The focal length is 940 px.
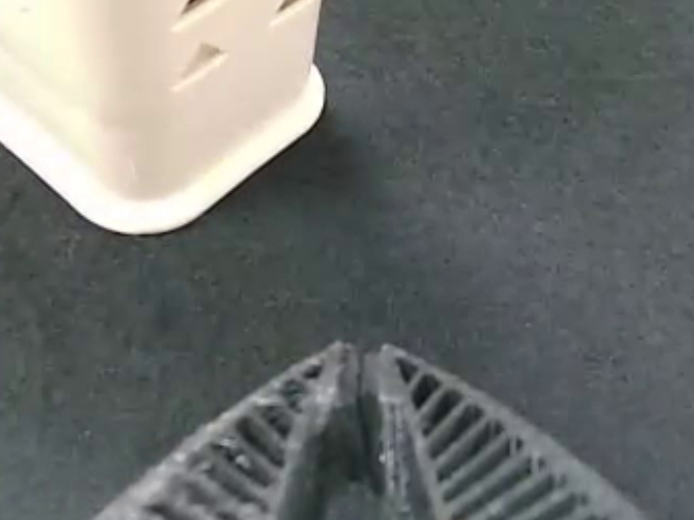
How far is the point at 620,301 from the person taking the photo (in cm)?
21.6

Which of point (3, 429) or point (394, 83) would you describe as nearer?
point (3, 429)

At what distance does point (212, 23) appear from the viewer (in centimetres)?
17.6

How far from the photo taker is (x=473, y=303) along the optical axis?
0.21 meters

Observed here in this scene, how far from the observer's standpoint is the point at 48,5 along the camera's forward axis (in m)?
0.16

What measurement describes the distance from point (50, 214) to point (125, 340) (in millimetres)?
36

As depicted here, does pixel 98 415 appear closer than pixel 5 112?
Yes

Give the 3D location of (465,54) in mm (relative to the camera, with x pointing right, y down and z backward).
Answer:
(32, -56, -253)

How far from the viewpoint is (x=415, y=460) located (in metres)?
0.11

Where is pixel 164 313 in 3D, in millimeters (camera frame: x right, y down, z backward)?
(-38, 11, -204)

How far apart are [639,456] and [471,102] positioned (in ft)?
0.33

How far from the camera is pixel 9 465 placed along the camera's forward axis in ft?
0.61

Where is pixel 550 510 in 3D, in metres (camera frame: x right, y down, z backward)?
(0.021, 0.026, -0.099)

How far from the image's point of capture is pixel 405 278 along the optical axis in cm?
21.4

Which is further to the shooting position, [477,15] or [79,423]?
[477,15]

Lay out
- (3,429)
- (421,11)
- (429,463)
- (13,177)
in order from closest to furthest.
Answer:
(429,463)
(3,429)
(13,177)
(421,11)

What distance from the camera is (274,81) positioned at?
8.32 inches

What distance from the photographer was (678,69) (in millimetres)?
259

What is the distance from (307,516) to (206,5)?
0.10 metres

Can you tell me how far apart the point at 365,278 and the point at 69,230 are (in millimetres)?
66

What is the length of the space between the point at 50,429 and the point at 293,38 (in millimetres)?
94

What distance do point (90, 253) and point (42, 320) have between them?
1.8 centimetres

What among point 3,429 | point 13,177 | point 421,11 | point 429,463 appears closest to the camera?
point 429,463
